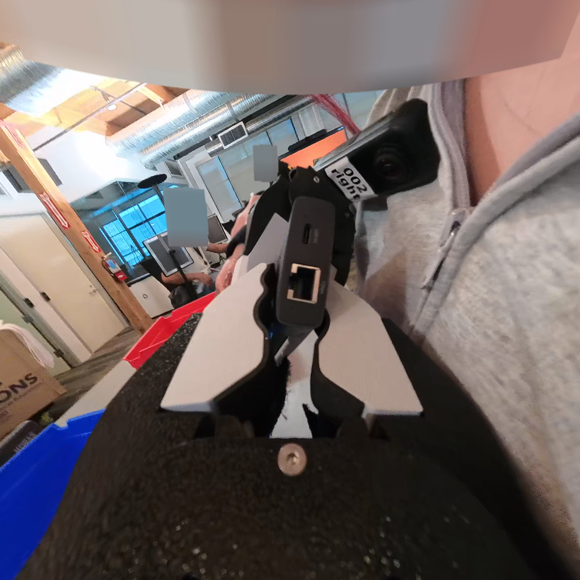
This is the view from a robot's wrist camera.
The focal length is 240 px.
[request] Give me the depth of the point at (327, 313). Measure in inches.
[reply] approx. 3.8 in
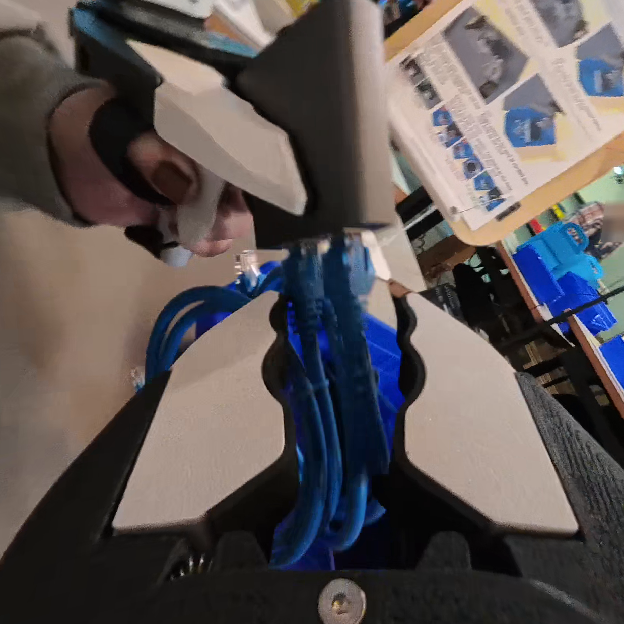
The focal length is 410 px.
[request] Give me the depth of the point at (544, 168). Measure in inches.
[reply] approx. 22.7 in
